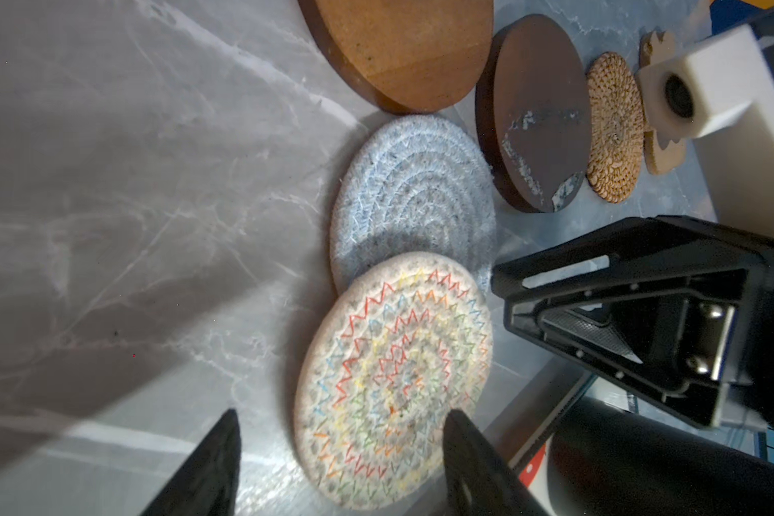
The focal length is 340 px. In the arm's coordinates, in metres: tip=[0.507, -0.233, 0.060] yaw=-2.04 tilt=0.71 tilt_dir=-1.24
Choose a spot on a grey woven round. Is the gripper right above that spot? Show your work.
Grey woven round: at (415, 194)
Spot straight below the gripper: (282, 380)
Offset right in the picture ≈ 0.060 m
Offset up in the picture ≈ 0.071 m
Picture right, in the arm's axes = (cos(yaw), sin(yaw)) = (cos(-2.04), sin(-2.04)) = (-0.452, -0.892)
Picture up, in the arm's axes = (-sin(yaw), cos(yaw)) = (0.892, -0.452)
Move = offset right × picture right + offset up × picture up = 0.060 × (-0.452, -0.892) + 0.071 × (0.892, -0.452) = (0.036, -0.086) m
Goal = tip + move = (0.507, -0.233) + (0.036, -0.086) = (0.543, -0.319) m
Distance to move = √(0.036² + (-0.086)²) = 0.093 m
Lined up (within 0.02 m)? 0.093 ≥ 0.02, so no
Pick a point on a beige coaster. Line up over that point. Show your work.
Beige coaster: at (398, 357)
Spot straight below the gripper: (282, 380)
Offset right in the picture ≈ 0.046 m
Offset up in the picture ≈ 0.004 m
Picture right, in the arm's axes = (cos(yaw), sin(yaw)) = (cos(-2.04), sin(-2.04)) = (-0.452, -0.892)
Picture up, in the arm's axes = (-sin(yaw), cos(yaw)) = (0.892, -0.452)
Move = offset right × picture right + offset up × picture up = 0.046 × (-0.452, -0.892) + 0.004 × (0.892, -0.452) = (-0.017, -0.043) m
Goal = tip + move = (0.507, -0.233) + (-0.017, -0.043) = (0.490, -0.276) m
Distance to move = √((-0.017)² + (-0.043)²) = 0.046 m
Lined up before moving (within 0.02 m)? 0.046 ≥ 0.02, so no
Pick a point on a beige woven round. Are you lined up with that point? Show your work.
Beige woven round: at (615, 96)
Spot straight below the gripper: (282, 380)
Offset right in the picture ≈ 0.271 m
Offset up in the picture ≈ 0.156 m
Picture right, in the arm's axes = (cos(yaw), sin(yaw)) = (cos(-2.04), sin(-2.04)) = (-0.452, -0.892)
Picture up, in the arm's axes = (-sin(yaw), cos(yaw)) = (0.892, -0.452)
Move = offset right × picture right + offset up × picture up = 0.271 × (-0.452, -0.892) + 0.156 × (0.892, -0.452) = (0.017, -0.312) m
Goal = tip + move = (0.507, -0.233) + (0.017, -0.312) = (0.524, -0.545) m
Distance to move = √(0.017² + (-0.312)²) = 0.312 m
Lined up (within 0.02 m)? 0.312 ≥ 0.02, so no
